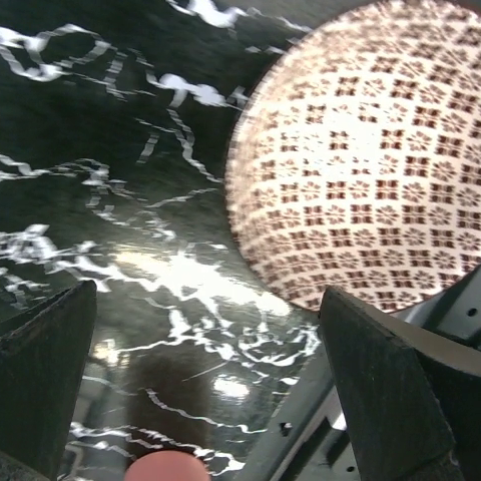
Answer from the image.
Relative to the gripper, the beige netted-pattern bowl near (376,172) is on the right.
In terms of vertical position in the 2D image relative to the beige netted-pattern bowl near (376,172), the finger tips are further down.
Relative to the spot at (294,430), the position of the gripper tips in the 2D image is higher.
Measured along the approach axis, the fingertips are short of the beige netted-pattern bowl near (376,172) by 0.06 m.
